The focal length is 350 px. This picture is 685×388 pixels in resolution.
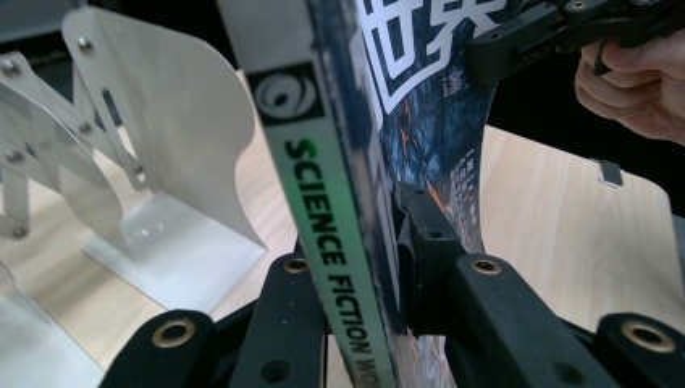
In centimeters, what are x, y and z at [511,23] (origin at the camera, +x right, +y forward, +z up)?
(7.5, 15.3, 7.5)

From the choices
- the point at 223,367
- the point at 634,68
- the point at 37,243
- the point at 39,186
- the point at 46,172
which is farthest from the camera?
the point at 39,186

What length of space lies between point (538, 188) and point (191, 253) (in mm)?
374

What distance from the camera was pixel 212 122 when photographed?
24.4cm

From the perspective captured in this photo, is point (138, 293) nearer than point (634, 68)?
No

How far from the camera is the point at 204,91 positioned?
228 millimetres

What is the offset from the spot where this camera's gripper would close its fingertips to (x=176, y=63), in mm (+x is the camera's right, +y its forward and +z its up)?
(-117, 113, 91)

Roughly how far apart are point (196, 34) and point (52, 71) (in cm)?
94.4

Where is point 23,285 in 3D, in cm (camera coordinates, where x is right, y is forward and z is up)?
(-24.4, 26.6, -7.1)

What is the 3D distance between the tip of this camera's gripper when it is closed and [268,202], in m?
0.254

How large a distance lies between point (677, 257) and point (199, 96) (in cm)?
45.4

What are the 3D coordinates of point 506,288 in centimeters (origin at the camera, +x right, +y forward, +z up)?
(3.1, 6.4, -1.8)

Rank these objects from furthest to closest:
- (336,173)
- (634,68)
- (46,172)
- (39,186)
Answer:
1. (39,186)
2. (46,172)
3. (634,68)
4. (336,173)

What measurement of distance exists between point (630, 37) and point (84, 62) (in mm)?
319

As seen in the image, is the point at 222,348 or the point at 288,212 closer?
the point at 222,348

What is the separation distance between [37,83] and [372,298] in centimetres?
28.1

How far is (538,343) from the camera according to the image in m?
0.049

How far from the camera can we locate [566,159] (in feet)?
1.467

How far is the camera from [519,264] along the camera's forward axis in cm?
31.9

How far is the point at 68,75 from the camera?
178.9cm

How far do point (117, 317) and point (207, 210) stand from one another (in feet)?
0.360

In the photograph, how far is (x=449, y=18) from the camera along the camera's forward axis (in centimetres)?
14.3

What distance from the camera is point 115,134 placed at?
0.287 metres

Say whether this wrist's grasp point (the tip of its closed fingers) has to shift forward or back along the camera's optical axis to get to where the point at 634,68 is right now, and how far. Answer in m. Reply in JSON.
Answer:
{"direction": "forward", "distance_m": 0.056}

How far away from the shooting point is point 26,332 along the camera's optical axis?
0.240 meters

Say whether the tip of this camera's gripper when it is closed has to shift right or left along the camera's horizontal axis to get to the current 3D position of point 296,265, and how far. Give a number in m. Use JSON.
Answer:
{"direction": "left", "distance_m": 0.021}

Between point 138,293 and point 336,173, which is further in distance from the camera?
point 138,293
